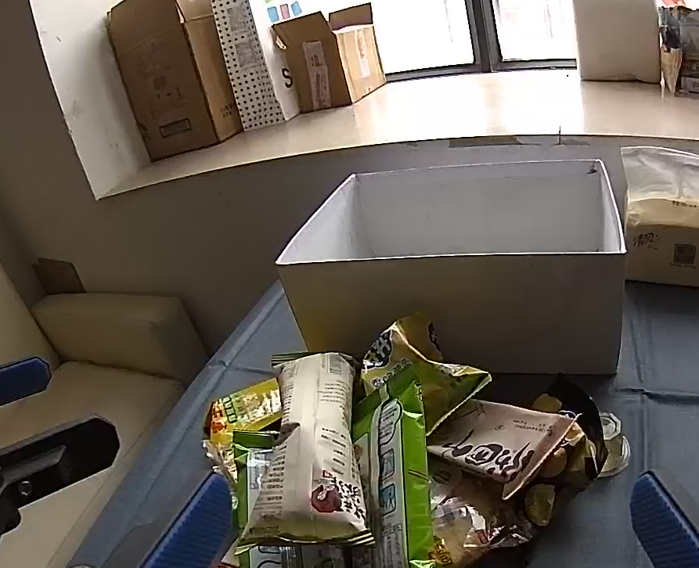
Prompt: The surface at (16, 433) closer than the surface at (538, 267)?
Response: no

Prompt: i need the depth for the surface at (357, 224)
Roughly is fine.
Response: It's roughly 58cm from the lens.

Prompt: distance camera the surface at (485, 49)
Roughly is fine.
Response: 99cm from the camera.

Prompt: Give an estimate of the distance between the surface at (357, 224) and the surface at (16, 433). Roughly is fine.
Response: Close to 106cm.

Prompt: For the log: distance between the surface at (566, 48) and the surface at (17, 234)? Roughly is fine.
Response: The distance is about 155cm.

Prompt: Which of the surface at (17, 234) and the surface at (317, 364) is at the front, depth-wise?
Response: The surface at (317, 364), it seems.

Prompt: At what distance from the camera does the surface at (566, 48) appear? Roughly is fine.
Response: I'd say 93cm.

